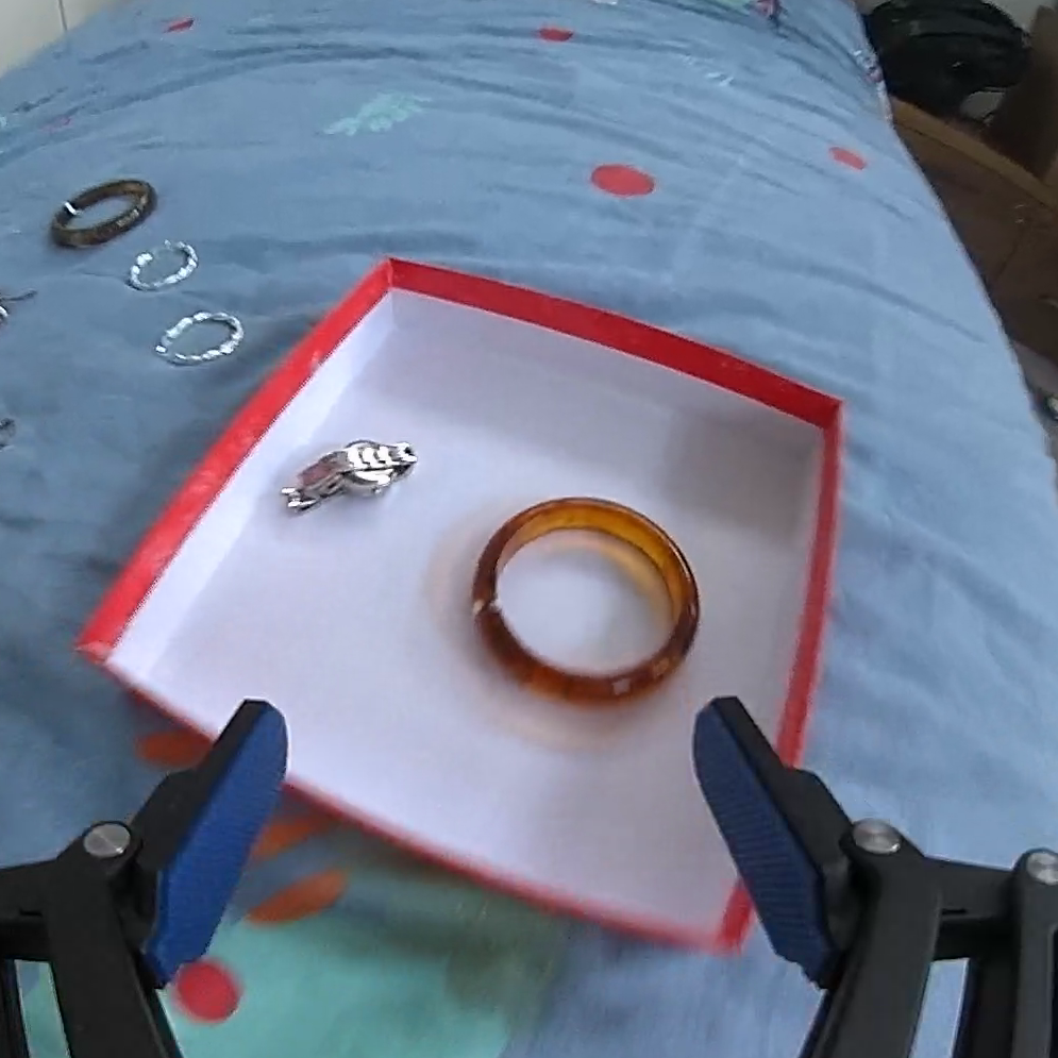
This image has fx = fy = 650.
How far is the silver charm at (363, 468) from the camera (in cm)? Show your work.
Real size ≈ 4.9 cm
Edge pixels: (291, 485), (416, 456)
Size in pixels = √((416 − 291)² + (485 − 456)²) = 128 px
Depth = focal length × real size ÷ size in pixels = 650 × 4.9 ÷ 128 = 24.9 cm
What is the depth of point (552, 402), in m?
0.271
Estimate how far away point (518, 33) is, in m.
0.580
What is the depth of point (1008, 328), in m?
1.191
